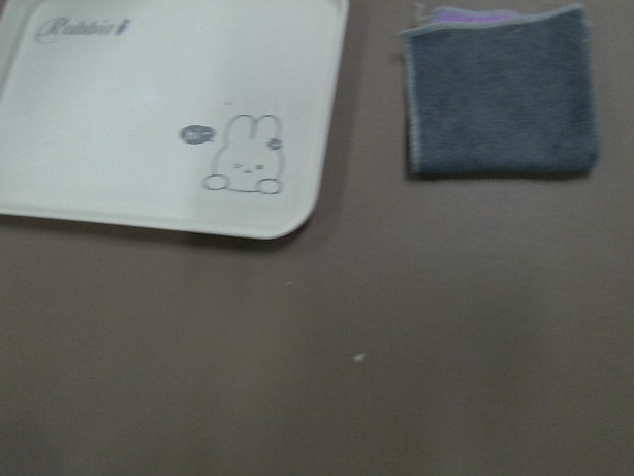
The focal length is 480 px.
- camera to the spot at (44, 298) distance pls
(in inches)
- 14.1 inches
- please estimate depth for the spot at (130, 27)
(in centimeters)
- 40.9 centimeters
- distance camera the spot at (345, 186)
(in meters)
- 0.343 meters
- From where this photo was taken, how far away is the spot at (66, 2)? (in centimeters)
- 42.7 centimeters
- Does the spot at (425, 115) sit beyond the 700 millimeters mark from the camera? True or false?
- False
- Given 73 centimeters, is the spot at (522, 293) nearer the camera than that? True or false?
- True
